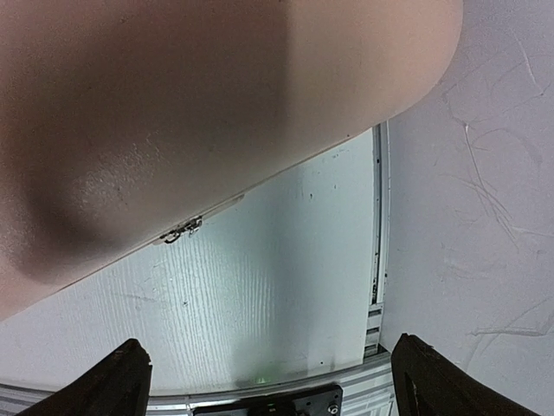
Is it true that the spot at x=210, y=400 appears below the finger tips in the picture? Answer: Yes.
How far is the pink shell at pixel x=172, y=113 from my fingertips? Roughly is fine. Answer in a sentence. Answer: Measured at the fingertips, my distance to the pink shell at pixel x=172, y=113 is 3 in.
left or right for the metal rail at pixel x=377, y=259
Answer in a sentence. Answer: From the hand's current position, the metal rail at pixel x=377, y=259 is to the right.
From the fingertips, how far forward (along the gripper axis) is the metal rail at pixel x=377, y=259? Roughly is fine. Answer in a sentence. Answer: Counting only the direction the gripper points, the metal rail at pixel x=377, y=259 is ahead of the jaw tips by 10 in.
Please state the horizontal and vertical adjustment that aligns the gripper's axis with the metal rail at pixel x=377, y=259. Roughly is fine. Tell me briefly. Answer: Move 6 in to the right and 5 in down.
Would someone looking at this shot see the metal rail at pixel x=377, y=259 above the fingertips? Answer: Yes.
